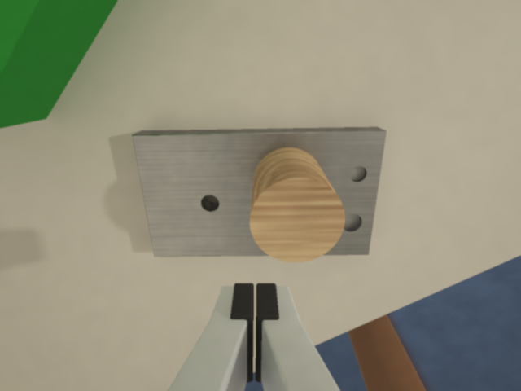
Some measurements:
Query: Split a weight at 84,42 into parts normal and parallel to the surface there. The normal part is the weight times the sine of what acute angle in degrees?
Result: 0
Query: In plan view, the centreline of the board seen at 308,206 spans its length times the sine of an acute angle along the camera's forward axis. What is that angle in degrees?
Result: 1
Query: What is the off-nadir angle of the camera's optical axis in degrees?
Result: 22
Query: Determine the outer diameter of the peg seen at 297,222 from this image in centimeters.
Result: 5
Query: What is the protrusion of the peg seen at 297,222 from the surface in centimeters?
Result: 6
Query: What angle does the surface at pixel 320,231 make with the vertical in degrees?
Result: 90
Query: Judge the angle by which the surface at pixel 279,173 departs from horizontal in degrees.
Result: 90
